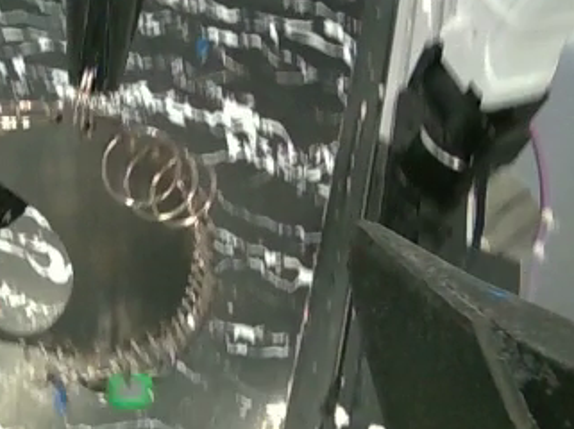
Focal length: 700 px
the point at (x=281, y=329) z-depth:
516mm.
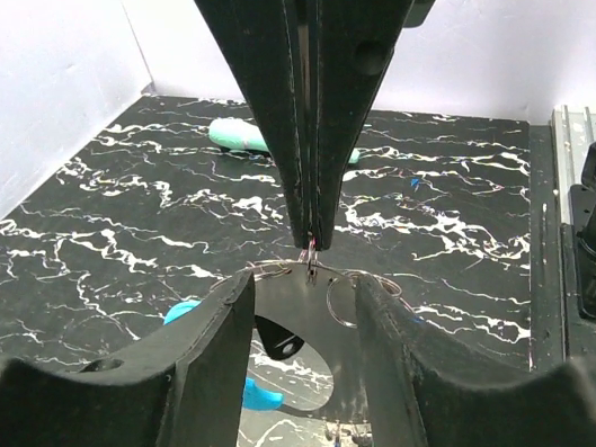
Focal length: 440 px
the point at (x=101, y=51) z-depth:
785mm.
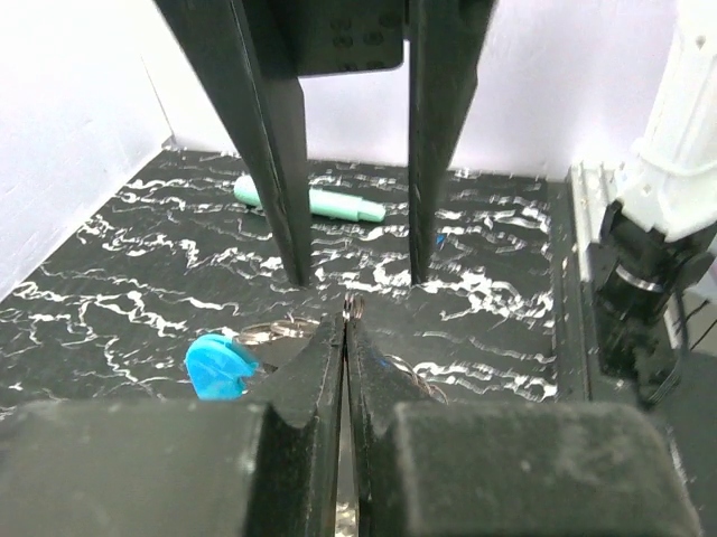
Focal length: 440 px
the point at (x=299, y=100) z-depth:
149mm.
